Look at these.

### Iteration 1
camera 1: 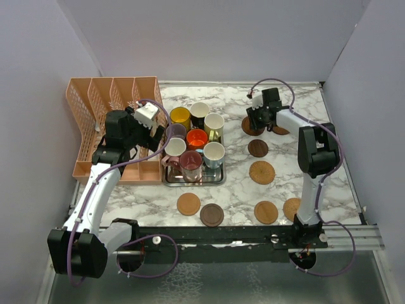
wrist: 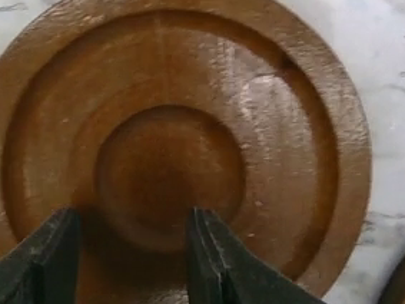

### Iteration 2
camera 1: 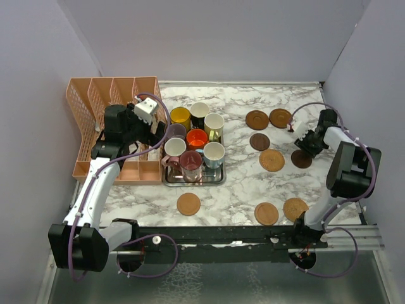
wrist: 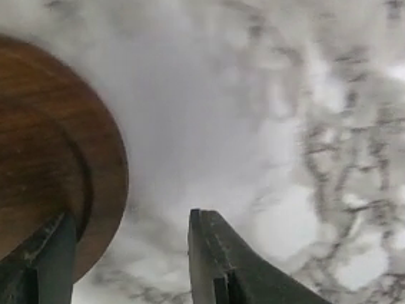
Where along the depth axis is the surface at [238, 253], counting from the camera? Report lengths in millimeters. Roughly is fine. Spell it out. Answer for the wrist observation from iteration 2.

One hundred eight millimetres.

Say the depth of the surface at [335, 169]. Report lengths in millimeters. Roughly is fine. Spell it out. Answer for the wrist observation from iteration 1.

One hundred fifty-six millimetres.

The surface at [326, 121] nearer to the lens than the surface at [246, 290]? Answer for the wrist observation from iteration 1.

No.

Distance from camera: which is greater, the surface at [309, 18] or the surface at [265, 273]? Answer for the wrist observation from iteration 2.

The surface at [309, 18].

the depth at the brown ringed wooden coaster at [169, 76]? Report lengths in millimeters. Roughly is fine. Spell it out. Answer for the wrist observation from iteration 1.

One hundred fifty millimetres.

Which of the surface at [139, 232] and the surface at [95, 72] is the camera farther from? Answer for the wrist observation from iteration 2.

The surface at [139, 232].

